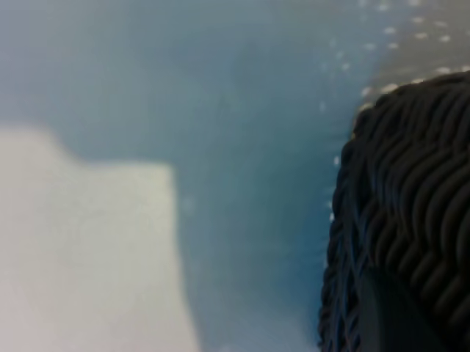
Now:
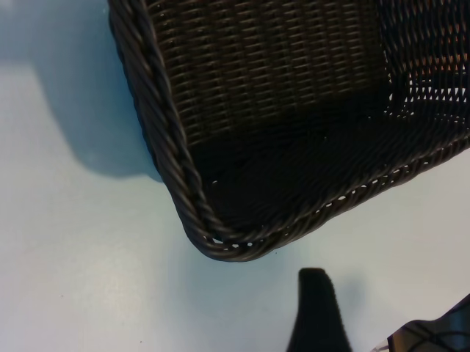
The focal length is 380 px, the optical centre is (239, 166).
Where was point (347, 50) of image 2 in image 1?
out of view
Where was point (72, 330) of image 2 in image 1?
out of view
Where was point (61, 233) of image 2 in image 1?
out of view
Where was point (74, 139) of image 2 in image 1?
[204, 323]
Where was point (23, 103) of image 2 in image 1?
[142, 288]
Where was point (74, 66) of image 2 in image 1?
[231, 230]
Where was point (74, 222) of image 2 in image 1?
out of view
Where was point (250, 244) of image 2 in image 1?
out of view
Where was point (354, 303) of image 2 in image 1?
out of view
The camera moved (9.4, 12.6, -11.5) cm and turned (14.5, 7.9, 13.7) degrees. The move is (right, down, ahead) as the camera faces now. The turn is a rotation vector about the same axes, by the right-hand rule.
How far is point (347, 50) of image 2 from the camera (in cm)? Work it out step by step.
Match in image 1: out of view, so can't triangulate
Depth: about 31.9 cm
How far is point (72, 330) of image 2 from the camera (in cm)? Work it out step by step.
Match in image 1: out of view, so can't triangulate
Depth: about 26.6 cm
